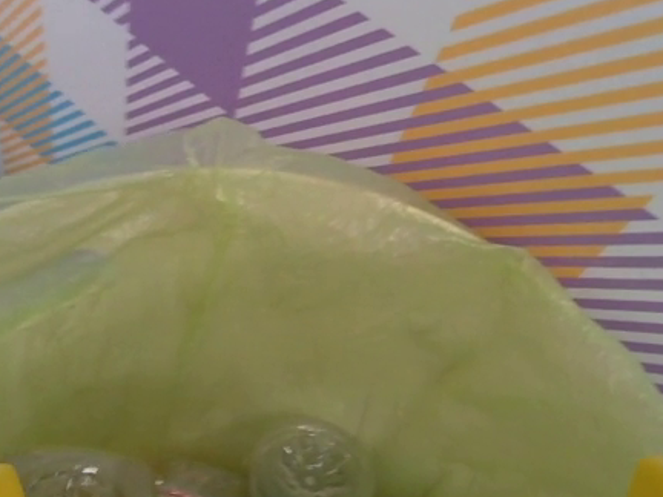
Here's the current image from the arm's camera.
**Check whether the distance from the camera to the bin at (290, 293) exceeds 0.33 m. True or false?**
False

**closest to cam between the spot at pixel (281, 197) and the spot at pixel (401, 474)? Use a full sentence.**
Comparing the spot at pixel (281, 197) and the spot at pixel (401, 474), the smaller distance from the camera belongs to the spot at pixel (281, 197).

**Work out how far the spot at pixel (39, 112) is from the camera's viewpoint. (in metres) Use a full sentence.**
The camera is separated from the spot at pixel (39, 112) by 0.45 m.

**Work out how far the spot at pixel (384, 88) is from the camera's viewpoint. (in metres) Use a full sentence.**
The distance between the camera and the spot at pixel (384, 88) comes out to 0.24 m.

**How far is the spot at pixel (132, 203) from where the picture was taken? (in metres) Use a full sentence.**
Seen from the camera, the spot at pixel (132, 203) lies at a depth of 0.20 m.

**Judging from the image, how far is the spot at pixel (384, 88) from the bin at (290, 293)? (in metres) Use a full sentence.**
The bin at (290, 293) lies at a distance from the spot at pixel (384, 88) of about 0.09 m.

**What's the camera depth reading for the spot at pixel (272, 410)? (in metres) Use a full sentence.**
The depth of the spot at pixel (272, 410) is 0.31 m.

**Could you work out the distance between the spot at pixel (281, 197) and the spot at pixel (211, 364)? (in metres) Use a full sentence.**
The 3D distance between the spot at pixel (281, 197) and the spot at pixel (211, 364) comes to 0.11 m.

